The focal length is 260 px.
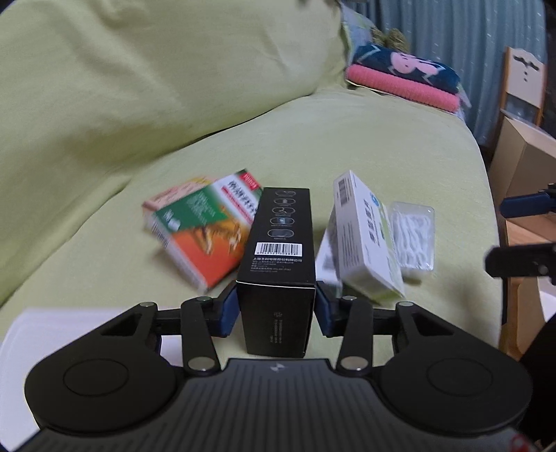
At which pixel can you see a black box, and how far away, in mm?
(278, 257), 142 mm

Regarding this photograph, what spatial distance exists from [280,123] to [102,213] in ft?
1.421

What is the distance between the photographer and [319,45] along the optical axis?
2.568 feet

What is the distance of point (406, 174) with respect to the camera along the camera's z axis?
394mm

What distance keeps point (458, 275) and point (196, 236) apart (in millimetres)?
286

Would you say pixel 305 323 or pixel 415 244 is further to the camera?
pixel 415 244

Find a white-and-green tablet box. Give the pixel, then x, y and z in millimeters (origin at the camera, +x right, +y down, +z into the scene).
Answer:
(364, 236), at (68, 10, 203)

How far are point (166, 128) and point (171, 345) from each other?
0.422 metres

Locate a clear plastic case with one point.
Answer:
(415,236)

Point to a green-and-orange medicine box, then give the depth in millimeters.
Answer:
[205,226], 245 millimeters

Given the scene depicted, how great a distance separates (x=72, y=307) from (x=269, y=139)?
0.460 metres

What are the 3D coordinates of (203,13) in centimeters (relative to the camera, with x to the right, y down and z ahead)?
(-16.0, -43.8, 39.1)

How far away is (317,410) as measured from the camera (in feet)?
0.149

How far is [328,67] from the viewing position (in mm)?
924

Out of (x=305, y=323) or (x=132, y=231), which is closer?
(x=305, y=323)

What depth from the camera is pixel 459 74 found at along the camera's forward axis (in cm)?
135.7

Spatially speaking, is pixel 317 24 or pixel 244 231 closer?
pixel 244 231

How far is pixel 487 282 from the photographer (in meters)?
0.231

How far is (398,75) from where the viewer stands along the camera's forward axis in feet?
2.949

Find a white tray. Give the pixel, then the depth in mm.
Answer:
(69, 323), 187 mm

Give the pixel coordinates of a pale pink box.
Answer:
(166, 198)

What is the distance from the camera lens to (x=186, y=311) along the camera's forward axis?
0.292 feet

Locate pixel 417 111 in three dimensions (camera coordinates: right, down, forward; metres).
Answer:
(0.454, -0.373, 0.717)
